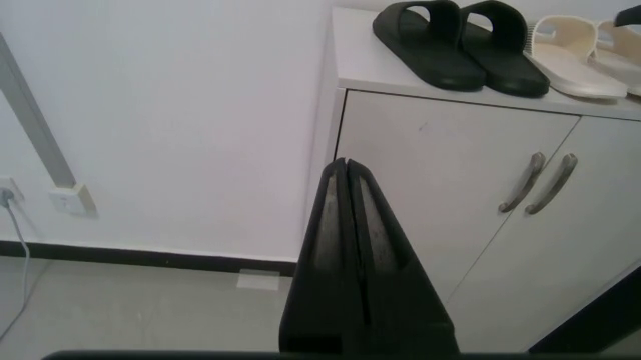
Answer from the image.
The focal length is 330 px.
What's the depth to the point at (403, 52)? About 30.0 centimetres.
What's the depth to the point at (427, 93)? About 27.2 centimetres.
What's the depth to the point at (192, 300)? About 78.3 centimetres.
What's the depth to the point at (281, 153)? About 61.5 centimetres.
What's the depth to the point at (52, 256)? About 79.6 centimetres.
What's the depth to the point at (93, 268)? About 80.1 centimetres.
